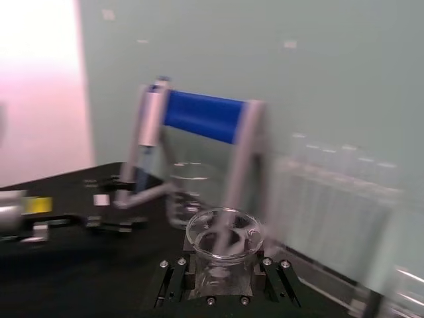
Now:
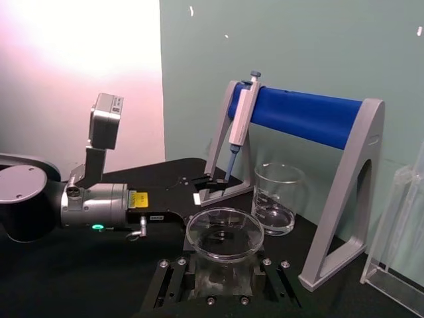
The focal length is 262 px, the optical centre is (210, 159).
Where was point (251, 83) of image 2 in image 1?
[158, 87]
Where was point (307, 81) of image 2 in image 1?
[212, 84]
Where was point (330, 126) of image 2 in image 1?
[224, 124]
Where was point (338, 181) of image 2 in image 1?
[232, 174]
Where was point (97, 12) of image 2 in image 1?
out of view
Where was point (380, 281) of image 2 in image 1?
[277, 258]
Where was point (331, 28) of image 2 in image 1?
[228, 37]
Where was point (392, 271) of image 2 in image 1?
[288, 249]
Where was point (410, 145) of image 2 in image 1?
[293, 139]
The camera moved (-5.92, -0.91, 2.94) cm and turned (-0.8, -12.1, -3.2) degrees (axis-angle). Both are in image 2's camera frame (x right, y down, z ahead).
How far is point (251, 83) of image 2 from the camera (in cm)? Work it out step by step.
Same point in image 1: (158, 87)
Lens distortion: small
Corrected for the turn = (158, 87) rotated by (0.8, 12.1, 3.2) degrees = (218, 83)
Parallax in x = 218 - 251 = -33 px
Pixels from centre = 218 - 210 = 8 px
Depth = (focal length * move right - pixels from centre * move ahead) / parallax = (262 * (-5.92) - 8 * 2.94) / (-33) = (-1551.04 - 23.52) / (-33) = -1574.56 / (-33) = 47.7 cm
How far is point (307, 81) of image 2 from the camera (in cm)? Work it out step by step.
Same point in image 1: (212, 84)
Lens distortion: small
Corrected for the turn = (212, 84) rotated by (0.8, 12.1, 3.2) degrees = (273, 80)
Parallax in x = 273 - 307 = -34 px
Pixels from centre = 273 - 210 = 63 px
Depth = (focal length * move right - pixels from centre * move ahead) / parallax = (262 * (-5.92) - 63 * 2.94) / (-34) = (-1551.04 - 185.22) / (-34) = -1736.26 / (-34) = 51.1 cm
